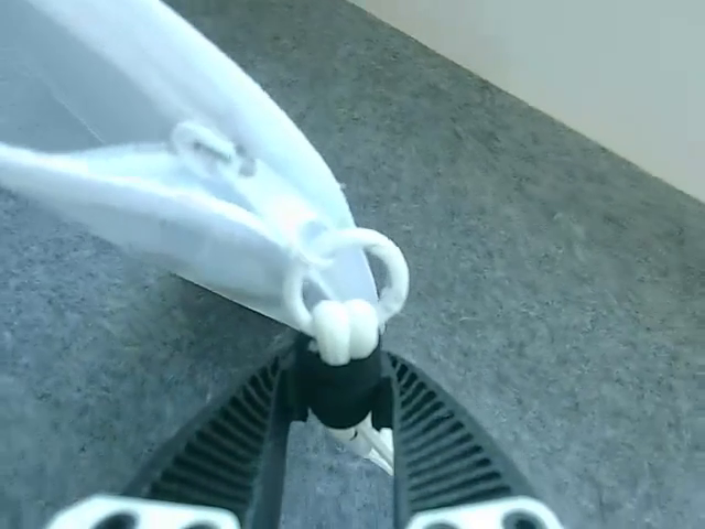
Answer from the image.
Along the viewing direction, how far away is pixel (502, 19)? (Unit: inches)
15.7in
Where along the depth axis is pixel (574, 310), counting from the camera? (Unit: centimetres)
31.2cm
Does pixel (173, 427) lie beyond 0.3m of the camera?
nope
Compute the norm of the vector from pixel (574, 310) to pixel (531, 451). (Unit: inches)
3.8in
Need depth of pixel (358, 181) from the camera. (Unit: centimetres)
35.1cm
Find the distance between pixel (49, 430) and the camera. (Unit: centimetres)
23.5cm
